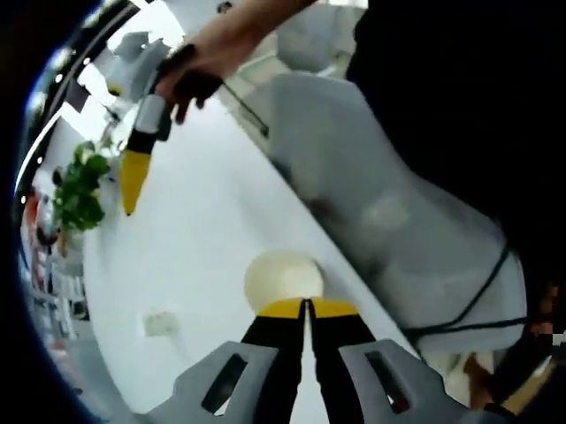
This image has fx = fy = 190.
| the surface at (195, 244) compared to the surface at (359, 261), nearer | The surface at (359, 261). |
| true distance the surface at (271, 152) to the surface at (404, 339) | 375 millimetres. |
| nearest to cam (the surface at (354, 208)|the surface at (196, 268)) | The surface at (354, 208). |
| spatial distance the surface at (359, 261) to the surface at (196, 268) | 280 millimetres. |
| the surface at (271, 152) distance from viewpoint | 320 millimetres. |
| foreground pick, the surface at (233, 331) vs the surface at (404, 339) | The surface at (404, 339). |
